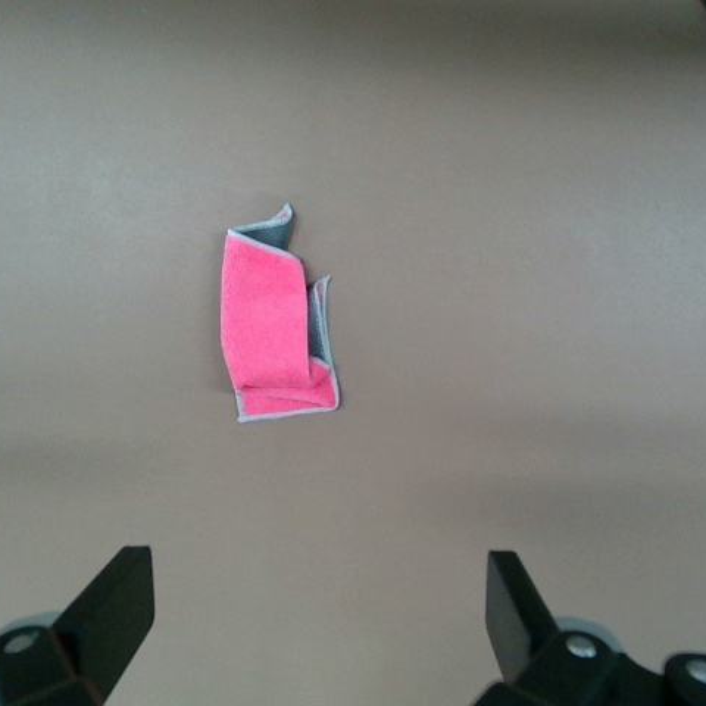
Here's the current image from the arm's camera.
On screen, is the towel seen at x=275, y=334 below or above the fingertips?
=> In the image, the towel seen at x=275, y=334 is above the fingertips.
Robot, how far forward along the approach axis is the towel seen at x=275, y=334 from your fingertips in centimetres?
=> 38.5 cm more.
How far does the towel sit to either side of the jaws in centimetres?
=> Something like 6.8 cm left.
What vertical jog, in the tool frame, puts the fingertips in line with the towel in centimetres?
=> Go 3.5 cm up.
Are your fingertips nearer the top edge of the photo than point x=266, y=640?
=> Yes.
